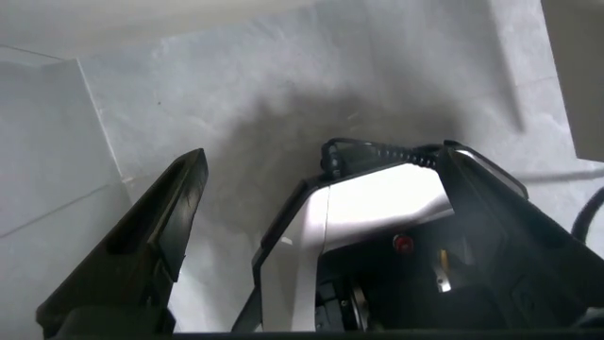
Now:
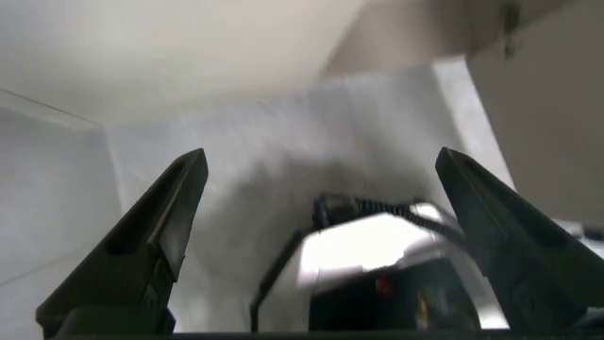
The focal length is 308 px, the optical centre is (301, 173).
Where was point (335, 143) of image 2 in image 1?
[350, 70]
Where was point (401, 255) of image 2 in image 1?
[425, 208]
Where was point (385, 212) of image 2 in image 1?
[408, 161]
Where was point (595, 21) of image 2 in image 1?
out of view
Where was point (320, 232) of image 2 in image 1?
[329, 185]
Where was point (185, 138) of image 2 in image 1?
[170, 71]
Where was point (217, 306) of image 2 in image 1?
[224, 253]
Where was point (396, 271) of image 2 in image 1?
[418, 225]
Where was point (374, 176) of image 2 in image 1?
[395, 109]
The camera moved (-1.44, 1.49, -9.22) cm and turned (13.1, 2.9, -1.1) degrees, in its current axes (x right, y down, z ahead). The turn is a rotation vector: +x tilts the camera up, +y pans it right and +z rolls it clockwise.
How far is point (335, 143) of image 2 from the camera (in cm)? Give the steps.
Match in image 1: (350, 70)
Lens distortion: small
Without the rotation = (350, 70) rotated by (-13.1, -2.9, 1.1) degrees = (333, 145)
Shift in x = 333 − 335 = -2 px, too small to triangulate
Depth by eye ≈ 74.5 cm
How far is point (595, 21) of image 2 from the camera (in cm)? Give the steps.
Match in image 1: out of view, so can't triangulate
Depth by eye ≈ 45.1 cm
